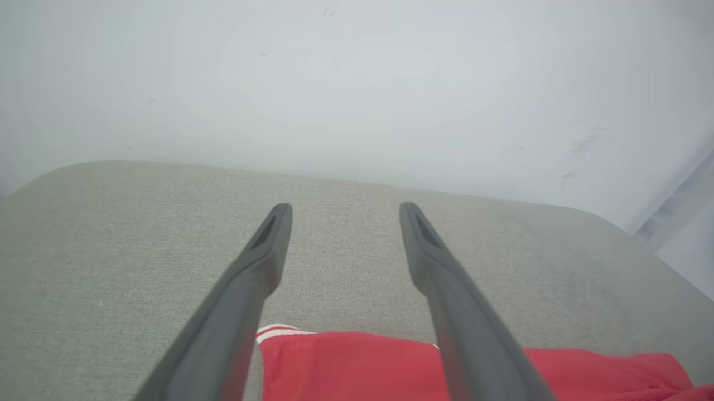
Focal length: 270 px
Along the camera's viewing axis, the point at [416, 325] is 26.7 cm out.
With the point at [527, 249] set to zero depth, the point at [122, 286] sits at -17.5 cm.
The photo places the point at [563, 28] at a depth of 56.3 cm.
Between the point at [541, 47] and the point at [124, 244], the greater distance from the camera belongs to the point at [541, 47].
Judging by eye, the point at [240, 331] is 6.3 cm from the camera.
